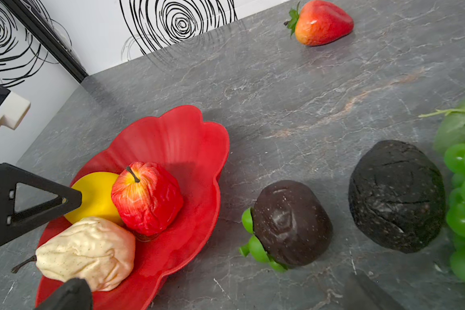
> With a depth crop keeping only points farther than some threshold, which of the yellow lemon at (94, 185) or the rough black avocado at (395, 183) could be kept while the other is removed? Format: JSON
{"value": "the yellow lemon"}
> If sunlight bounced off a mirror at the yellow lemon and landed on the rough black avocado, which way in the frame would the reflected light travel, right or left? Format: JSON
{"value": "right"}
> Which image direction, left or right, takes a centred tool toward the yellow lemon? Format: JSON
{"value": "left"}
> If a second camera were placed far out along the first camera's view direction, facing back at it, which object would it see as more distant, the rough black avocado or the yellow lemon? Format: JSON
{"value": "the rough black avocado"}
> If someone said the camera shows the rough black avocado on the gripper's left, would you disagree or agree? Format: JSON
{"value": "disagree"}
